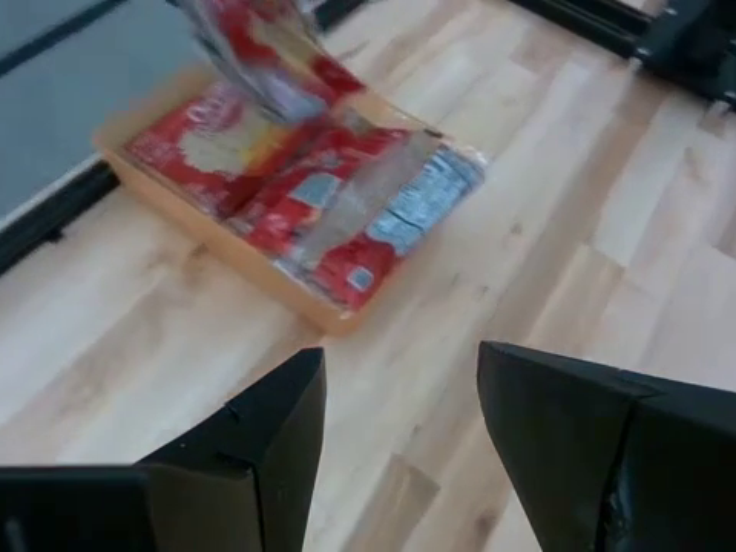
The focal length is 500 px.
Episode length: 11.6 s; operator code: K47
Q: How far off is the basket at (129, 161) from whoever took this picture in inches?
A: 15.7
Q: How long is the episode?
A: The episode is 11.6 s long.
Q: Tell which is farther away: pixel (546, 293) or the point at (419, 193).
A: pixel (546, 293)
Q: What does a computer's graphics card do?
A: It processes and renders images for display on a screen.
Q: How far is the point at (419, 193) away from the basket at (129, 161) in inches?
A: 9.3
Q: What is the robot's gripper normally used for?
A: It is used for grasping and moving objects.
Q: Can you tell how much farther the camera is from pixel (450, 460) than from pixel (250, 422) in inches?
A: 11.7
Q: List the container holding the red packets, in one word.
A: Tray
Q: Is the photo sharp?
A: No, the photo looks soft and somewhat blurry.
